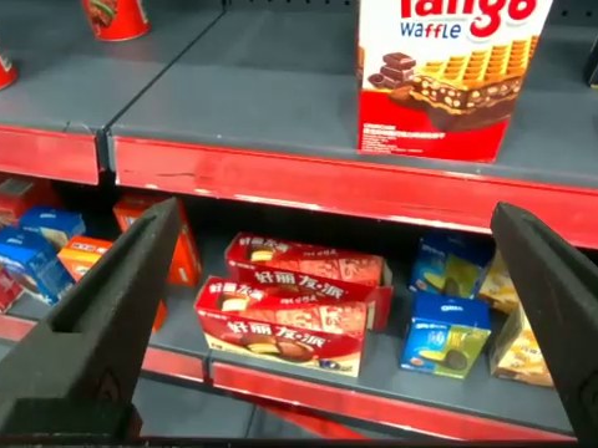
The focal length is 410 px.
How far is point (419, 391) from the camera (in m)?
0.614
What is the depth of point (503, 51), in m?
0.235
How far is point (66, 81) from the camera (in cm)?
38.6
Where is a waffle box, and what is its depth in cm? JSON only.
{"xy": [449, 47], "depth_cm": 23.5}
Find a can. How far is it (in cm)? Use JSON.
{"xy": [110, 18], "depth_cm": 43.0}
